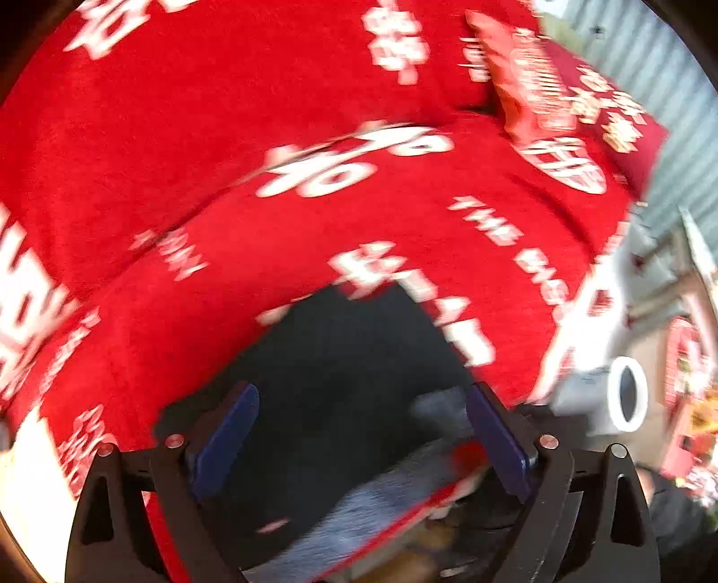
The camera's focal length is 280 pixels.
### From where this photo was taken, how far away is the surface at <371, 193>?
15.8 in

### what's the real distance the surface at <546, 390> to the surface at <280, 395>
13.2 in

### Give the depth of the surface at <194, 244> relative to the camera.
14.0 in

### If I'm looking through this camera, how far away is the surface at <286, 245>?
13.8 in

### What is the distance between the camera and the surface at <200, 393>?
9.1 in

